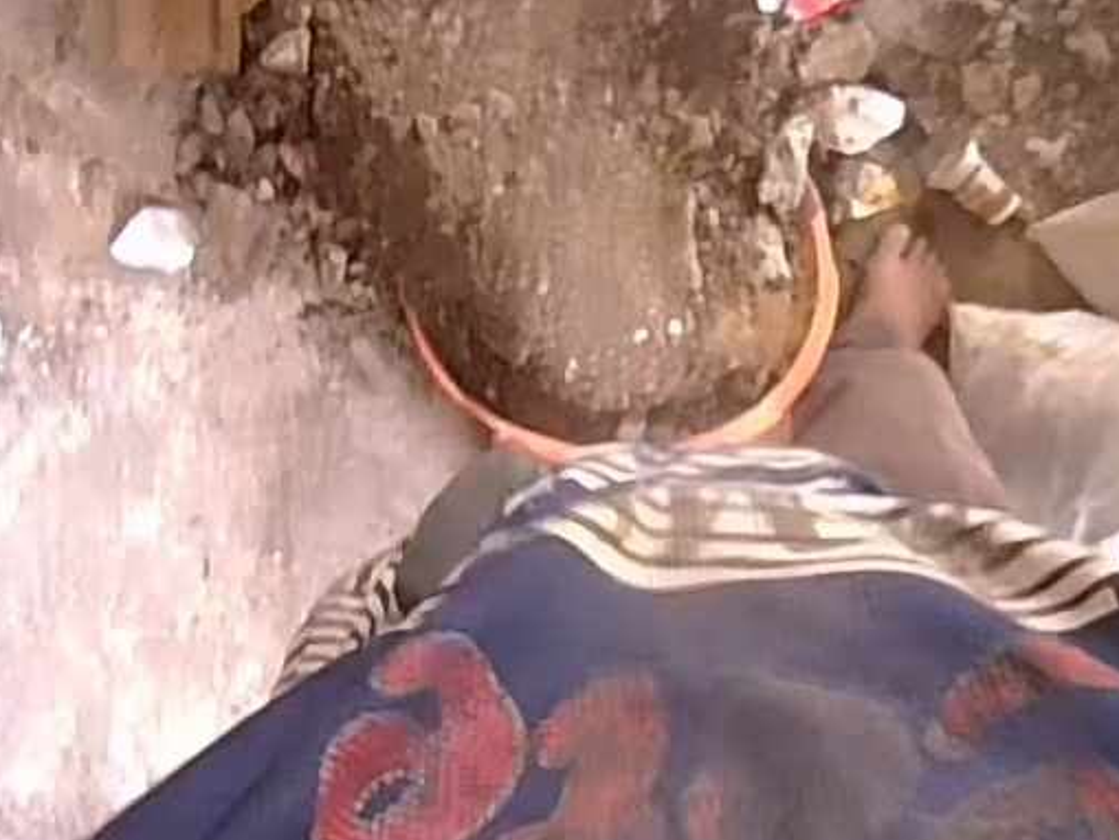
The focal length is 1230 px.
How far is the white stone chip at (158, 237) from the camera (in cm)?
141.8
